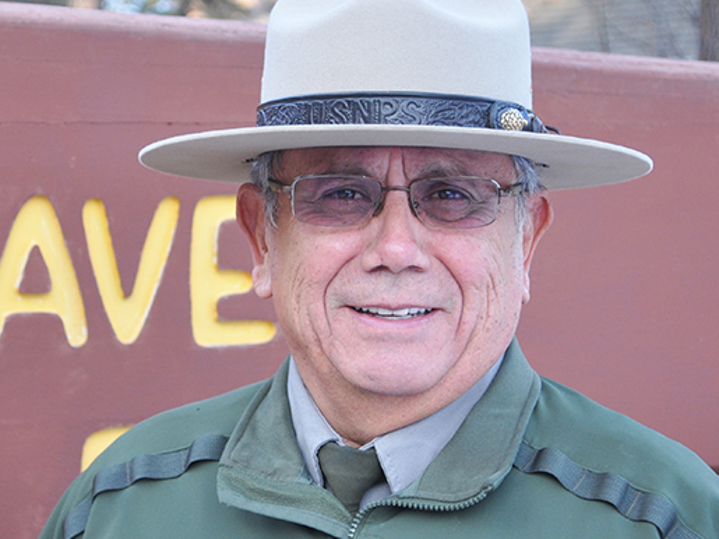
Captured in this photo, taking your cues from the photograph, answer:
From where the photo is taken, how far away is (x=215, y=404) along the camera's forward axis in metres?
1.64

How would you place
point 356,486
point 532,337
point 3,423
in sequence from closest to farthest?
point 356,486
point 3,423
point 532,337

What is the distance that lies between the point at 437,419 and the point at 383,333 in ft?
0.43

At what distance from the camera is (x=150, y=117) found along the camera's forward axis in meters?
2.46

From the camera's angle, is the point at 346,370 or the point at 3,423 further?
the point at 3,423

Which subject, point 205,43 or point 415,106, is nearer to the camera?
point 415,106

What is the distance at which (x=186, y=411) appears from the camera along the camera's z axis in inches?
64.5

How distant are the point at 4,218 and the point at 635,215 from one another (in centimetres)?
153

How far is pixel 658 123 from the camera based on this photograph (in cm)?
294

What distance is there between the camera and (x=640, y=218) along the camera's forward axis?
2937 millimetres

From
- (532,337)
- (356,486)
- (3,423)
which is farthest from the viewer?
(532,337)

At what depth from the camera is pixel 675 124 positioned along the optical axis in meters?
2.96

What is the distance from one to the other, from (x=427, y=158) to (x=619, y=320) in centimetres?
157

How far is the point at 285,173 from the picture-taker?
155cm

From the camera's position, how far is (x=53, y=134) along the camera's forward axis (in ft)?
7.78

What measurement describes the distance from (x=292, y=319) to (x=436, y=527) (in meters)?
0.34

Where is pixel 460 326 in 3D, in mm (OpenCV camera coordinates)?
(124, 71, 1454)

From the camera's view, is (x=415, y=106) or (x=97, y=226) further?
(x=97, y=226)

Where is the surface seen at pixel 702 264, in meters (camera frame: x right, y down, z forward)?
(0.86, -0.01, 2.99)

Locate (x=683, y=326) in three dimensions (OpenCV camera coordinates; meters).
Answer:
(0.81, 0.14, 2.98)

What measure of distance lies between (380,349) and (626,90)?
66.4 inches

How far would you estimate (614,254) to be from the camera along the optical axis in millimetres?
2910

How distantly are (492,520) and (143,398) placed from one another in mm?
1268
